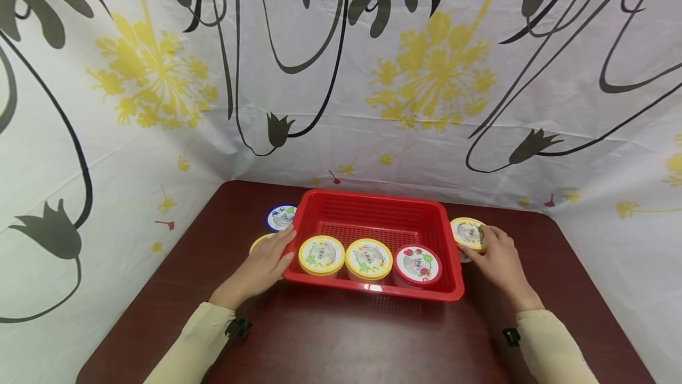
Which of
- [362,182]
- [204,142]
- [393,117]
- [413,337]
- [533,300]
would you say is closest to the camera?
[533,300]

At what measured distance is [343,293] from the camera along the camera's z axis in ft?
1.799

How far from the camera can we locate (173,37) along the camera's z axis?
485 millimetres

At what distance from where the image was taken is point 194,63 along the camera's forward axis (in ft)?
1.751

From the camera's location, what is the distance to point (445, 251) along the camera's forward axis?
538 mm

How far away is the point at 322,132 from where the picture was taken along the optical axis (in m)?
0.623

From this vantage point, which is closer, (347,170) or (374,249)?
(374,249)

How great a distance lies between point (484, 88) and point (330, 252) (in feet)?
1.568

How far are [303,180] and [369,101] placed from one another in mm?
337

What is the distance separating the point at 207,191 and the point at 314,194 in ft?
1.074

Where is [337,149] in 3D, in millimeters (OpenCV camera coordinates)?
(4, -121, 662)

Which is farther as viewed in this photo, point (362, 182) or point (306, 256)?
point (362, 182)

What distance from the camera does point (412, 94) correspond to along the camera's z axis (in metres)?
0.527

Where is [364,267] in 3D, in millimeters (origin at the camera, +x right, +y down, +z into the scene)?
(57, 167, 503)

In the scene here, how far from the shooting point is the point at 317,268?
0.503m

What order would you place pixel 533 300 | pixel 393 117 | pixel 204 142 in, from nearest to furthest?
pixel 533 300, pixel 393 117, pixel 204 142

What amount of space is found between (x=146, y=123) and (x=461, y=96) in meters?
0.648

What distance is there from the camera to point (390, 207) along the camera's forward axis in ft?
2.106

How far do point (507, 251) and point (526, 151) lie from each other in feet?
0.939

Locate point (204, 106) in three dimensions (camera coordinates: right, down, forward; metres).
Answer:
(-0.308, -0.221, 0.598)

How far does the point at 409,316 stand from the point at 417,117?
0.469m

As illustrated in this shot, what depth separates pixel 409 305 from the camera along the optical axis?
21.25 inches

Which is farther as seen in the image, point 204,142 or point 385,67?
point 204,142
